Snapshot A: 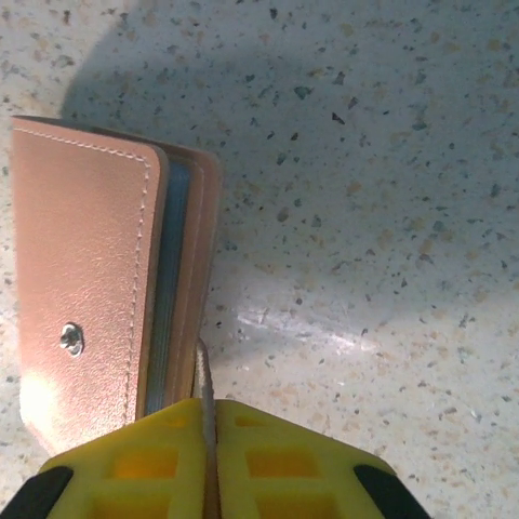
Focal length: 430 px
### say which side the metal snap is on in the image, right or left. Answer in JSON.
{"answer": "left"}

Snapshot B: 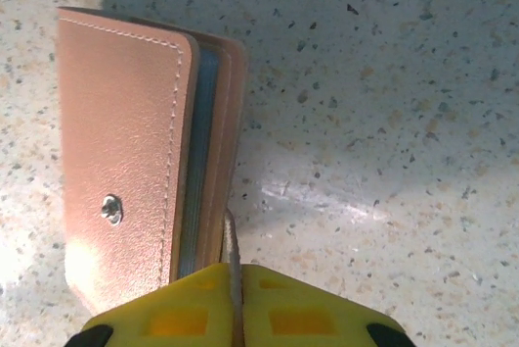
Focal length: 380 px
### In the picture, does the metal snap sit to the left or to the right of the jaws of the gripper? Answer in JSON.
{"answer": "left"}

